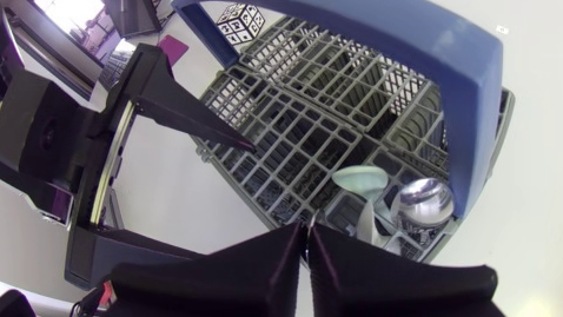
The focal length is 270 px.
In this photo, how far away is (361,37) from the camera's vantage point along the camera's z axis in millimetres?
57

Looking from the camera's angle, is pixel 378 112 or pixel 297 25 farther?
pixel 297 25

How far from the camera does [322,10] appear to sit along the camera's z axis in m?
0.059

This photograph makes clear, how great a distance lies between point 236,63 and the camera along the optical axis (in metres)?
0.233

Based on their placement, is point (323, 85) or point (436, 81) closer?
point (436, 81)

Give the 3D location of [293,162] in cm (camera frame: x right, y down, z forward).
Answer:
(0.7, 0.2, 16.0)

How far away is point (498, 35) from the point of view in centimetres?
24.0

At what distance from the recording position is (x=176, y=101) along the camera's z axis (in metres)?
0.144

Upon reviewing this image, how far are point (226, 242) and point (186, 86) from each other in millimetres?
343

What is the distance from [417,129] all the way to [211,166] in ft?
0.960

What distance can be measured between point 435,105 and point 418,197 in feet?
0.206

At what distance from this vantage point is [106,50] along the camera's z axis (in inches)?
146.57

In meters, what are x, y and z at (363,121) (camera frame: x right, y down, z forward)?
(0.047, -0.021, 0.150)

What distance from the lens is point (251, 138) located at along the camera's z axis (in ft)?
0.610

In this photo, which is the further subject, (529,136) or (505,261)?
(529,136)

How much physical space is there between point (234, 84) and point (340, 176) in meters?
0.144

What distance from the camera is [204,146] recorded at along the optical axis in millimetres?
201
